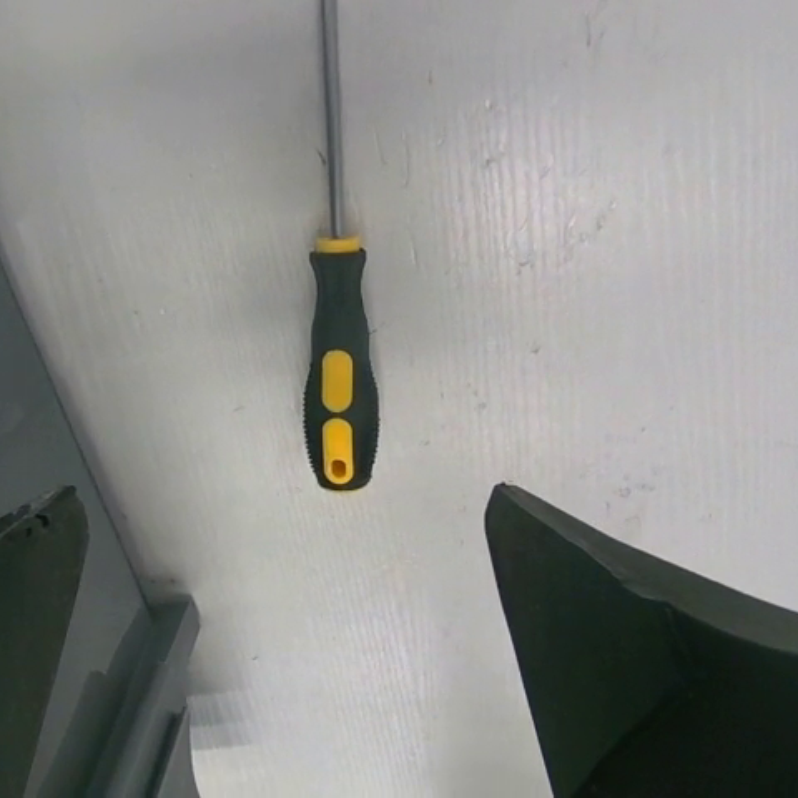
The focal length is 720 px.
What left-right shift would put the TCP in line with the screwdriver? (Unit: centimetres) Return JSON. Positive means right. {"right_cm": 1.8}
